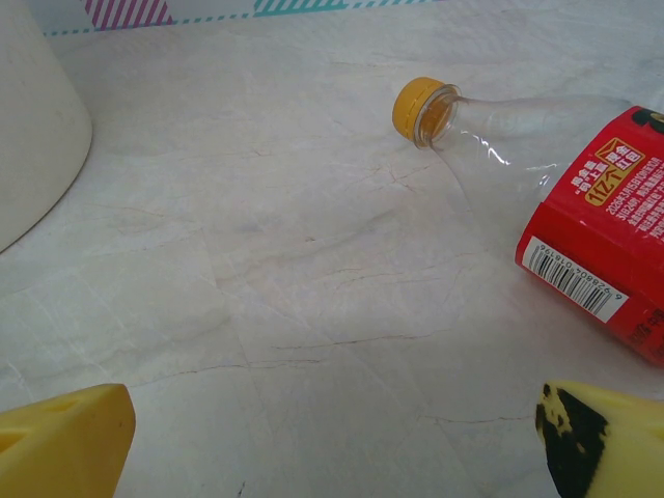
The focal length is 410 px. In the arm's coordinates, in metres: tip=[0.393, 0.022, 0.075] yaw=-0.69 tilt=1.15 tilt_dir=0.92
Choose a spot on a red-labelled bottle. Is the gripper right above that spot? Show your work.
Red-labelled bottle: at (565, 198)
Spot straight below the gripper: (350, 464)
Offset right in the picture ≈ 0.075 m
Offset up in the picture ≈ 0.063 m
Picture right, in the arm's axes = (cos(yaw), sin(yaw)) = (cos(-0.69), sin(-0.69)) = (0.771, -0.637)
Picture up, in the arm's axes = (-sin(yaw), cos(yaw)) = (0.637, 0.771)
Move = offset right · picture right + offset up · picture up = 0.075 · (0.771, -0.637) + 0.063 · (0.637, 0.771) = (0.098, 0.001) m
Target = tip + move = (0.393, 0.022) + (0.098, 0.001) = (0.491, 0.023) m
Length of the move = √(0.098² + 0.001²) = 0.098 m
Lined up (within 0.02 m)? 0.098 ≥ 0.02, so no
